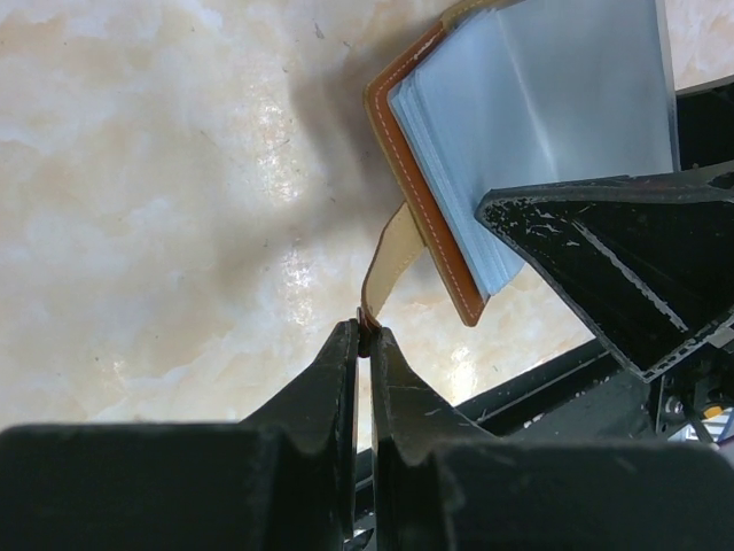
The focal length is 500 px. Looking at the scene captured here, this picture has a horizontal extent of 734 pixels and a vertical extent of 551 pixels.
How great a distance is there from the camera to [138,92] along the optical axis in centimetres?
14.5

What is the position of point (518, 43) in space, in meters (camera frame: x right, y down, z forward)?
(0.060, -0.092, 0.195)

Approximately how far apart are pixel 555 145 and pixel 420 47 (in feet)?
0.253

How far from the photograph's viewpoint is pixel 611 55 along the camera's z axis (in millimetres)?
195

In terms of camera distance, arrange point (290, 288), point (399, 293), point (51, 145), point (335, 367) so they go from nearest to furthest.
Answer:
point (335, 367), point (51, 145), point (290, 288), point (399, 293)

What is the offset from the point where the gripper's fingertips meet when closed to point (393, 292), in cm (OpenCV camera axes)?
(1.3, -1.2, 6.7)

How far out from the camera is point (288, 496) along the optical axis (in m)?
0.036

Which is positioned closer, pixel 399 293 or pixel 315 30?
pixel 315 30

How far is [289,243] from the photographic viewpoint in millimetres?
184

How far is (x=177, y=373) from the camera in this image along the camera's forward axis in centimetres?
17.4

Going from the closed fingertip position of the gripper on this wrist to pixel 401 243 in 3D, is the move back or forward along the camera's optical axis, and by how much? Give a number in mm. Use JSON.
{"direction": "forward", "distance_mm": 24}

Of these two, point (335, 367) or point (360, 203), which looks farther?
point (360, 203)

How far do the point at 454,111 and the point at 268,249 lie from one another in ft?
0.273

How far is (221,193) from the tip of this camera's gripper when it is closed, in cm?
6.9

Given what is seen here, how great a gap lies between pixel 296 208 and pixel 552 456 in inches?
6.24

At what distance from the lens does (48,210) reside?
141 mm

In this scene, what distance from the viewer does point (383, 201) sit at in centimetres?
20.1

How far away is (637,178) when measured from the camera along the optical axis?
0.146 meters

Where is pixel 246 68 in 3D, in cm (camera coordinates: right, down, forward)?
(-3.9, -6.7, 16.0)

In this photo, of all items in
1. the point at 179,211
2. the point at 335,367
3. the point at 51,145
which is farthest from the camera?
the point at 179,211

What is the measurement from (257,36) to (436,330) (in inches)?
5.73

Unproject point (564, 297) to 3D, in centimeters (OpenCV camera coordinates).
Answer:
(6.9, 0.8, 17.3)

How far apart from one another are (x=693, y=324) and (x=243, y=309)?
0.478 feet

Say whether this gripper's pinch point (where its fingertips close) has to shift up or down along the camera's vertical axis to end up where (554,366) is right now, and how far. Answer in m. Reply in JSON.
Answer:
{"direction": "down", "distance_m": 0.036}

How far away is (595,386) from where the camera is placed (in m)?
0.323

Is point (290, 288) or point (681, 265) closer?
point (681, 265)

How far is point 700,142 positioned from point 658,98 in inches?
1.07
